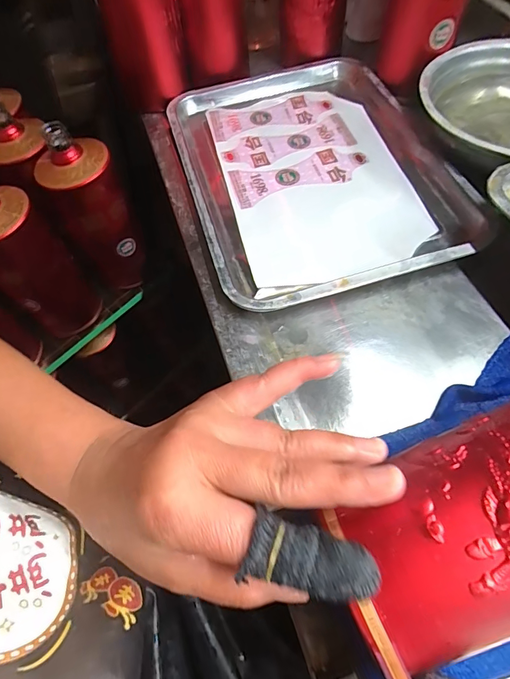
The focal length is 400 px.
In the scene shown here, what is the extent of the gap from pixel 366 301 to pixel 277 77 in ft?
1.14

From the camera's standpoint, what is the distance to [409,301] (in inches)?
13.73

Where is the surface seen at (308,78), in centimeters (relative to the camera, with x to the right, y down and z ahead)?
(6.8, -33.6, 51.2)

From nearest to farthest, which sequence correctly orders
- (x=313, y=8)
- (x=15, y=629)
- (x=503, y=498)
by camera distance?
(x=503, y=498) < (x=15, y=629) < (x=313, y=8)

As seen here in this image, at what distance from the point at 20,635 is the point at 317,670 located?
0.15 m

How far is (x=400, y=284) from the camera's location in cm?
35.7

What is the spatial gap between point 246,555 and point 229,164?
16.18 inches

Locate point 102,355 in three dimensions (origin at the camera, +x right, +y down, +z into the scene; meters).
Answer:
(-0.232, 0.024, 0.606)

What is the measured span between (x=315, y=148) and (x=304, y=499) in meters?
0.41

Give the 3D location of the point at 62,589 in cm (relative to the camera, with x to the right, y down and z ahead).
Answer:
(-10.3, 13.4, 21.3)

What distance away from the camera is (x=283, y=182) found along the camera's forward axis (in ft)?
1.42

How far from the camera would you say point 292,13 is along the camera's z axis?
481 mm

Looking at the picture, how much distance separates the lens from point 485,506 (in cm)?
15.6

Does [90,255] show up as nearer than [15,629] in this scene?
No

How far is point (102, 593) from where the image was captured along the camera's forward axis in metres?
0.21

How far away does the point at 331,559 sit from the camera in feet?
0.50

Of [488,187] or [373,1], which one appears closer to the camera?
[488,187]

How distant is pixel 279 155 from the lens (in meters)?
0.45

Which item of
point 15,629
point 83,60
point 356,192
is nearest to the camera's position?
point 15,629

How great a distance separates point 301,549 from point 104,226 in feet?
1.39

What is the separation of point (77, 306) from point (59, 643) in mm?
399

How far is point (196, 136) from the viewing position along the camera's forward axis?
19.32 inches

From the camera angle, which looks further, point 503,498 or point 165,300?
point 165,300
